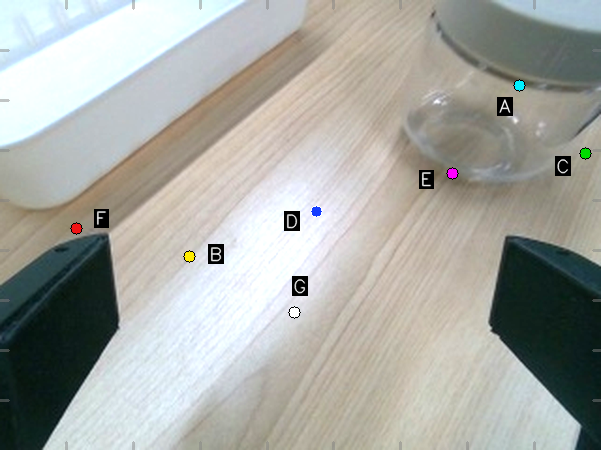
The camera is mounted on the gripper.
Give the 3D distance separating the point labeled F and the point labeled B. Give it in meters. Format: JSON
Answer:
{"value_m": 0.055}
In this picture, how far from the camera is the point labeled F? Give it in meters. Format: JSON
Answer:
{"value_m": 0.178}
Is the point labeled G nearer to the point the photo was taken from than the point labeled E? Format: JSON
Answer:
{"value": true}
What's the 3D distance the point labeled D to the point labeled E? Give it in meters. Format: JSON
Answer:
{"value_m": 0.075}
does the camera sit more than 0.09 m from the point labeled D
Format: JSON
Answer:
{"value": true}
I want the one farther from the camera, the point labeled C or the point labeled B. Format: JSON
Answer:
{"value": "point labeled C"}
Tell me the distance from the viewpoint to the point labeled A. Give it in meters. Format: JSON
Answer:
{"value_m": 0.153}
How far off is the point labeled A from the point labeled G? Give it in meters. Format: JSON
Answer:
{"value_m": 0.119}
